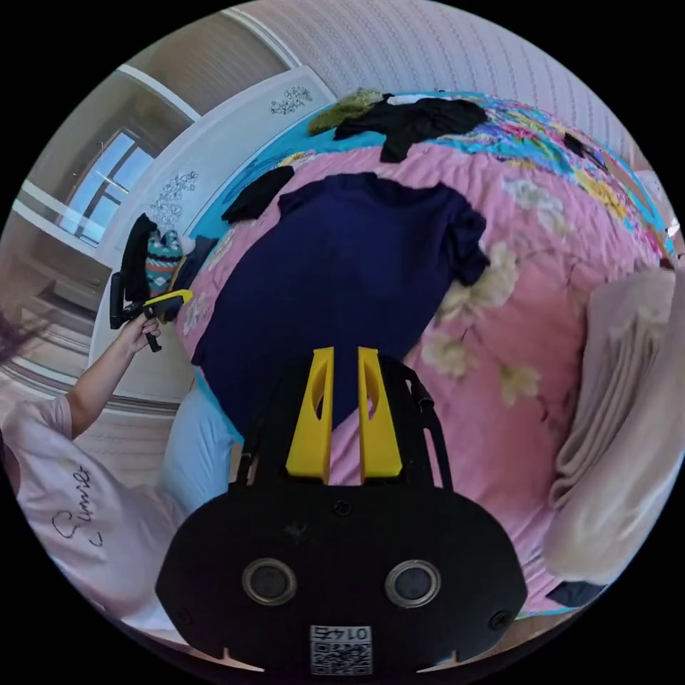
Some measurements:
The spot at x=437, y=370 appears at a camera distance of 24.1 centimetres.
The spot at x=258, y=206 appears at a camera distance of 54.1 centimetres.
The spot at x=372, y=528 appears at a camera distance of 3.9 centimetres.
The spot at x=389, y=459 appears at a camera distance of 6.2 centimetres.
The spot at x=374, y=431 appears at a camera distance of 7.1 centimetres.
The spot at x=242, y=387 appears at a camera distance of 37.4 centimetres.
